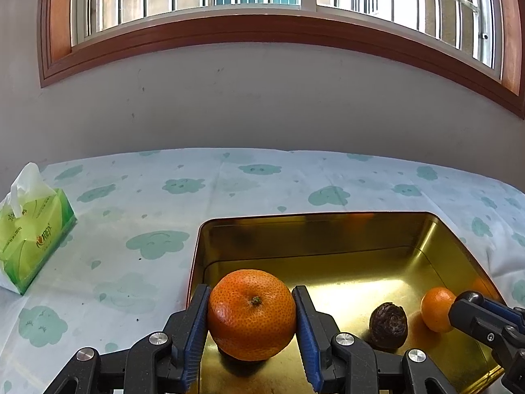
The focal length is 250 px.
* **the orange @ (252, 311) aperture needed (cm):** 4
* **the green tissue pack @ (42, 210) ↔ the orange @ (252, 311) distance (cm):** 28
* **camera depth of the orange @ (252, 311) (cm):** 9
